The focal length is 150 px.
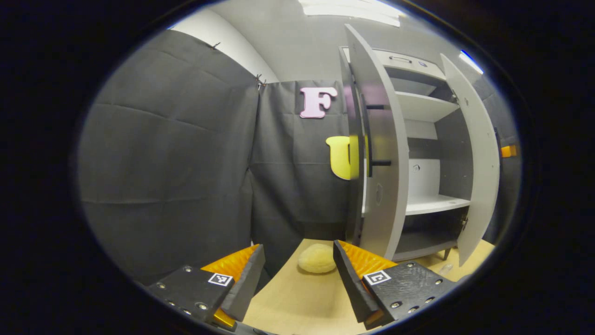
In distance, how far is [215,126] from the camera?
71.6 cm

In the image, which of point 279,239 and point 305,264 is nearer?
point 305,264

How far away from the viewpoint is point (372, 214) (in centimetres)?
28.5

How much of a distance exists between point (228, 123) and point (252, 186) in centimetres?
49.2

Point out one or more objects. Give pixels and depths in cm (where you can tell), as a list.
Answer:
- pale yellow round sponge (316, 258): 52.4 cm
- wooden table (297, 302)
- shelves (432, 203)

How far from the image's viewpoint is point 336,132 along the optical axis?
94.9cm

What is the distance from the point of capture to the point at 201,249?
20.64 inches

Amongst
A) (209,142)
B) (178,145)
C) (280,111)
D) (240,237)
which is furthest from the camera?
(280,111)

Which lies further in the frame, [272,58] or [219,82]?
[272,58]

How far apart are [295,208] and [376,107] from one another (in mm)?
832

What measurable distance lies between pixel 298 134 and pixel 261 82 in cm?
78.5

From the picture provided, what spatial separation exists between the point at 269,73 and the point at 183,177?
2.92 m

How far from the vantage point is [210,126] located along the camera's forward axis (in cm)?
68.2

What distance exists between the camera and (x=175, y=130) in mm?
477

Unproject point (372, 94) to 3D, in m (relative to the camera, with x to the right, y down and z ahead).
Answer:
(0.152, -0.173, 0.235)

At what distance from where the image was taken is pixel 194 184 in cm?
57.6

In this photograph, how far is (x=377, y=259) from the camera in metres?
0.09

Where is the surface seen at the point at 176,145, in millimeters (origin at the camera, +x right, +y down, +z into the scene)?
(-531, -122, 494)
